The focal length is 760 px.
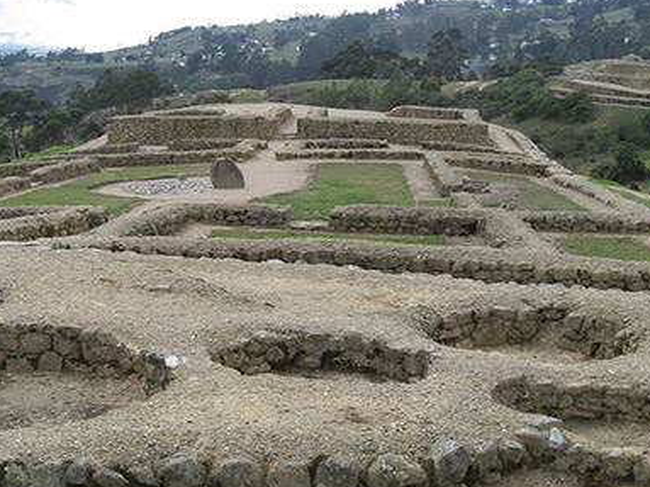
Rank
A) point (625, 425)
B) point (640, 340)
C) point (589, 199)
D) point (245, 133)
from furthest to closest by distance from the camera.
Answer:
point (245, 133), point (589, 199), point (640, 340), point (625, 425)

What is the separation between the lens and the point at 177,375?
733 centimetres

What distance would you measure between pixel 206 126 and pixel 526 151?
1413 cm

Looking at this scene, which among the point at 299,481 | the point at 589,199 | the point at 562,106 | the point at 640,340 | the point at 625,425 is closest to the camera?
the point at 299,481

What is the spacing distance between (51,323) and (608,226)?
12.4m

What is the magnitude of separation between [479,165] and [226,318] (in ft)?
64.8

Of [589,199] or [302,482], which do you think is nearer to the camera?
[302,482]

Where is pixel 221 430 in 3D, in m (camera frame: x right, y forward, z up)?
(-0.84, 6.09, -1.51)

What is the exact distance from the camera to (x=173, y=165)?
91.3ft

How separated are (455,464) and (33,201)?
17000 millimetres

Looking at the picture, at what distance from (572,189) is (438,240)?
29.2 ft

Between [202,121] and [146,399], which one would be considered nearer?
[146,399]

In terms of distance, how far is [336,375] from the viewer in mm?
8298

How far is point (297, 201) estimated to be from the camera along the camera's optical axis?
1946 centimetres

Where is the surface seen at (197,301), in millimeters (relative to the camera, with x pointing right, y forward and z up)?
(-1614, 9544, -730)

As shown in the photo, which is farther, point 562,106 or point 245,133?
point 562,106

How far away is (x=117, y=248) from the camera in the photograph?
13.2m

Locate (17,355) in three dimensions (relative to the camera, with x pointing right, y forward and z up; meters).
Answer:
(-3.49, 8.46, -1.27)

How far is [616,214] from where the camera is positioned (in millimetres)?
17085

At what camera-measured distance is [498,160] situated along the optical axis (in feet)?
87.7

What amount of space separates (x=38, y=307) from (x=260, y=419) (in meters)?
3.98

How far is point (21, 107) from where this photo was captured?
207ft

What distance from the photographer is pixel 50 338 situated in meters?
8.46
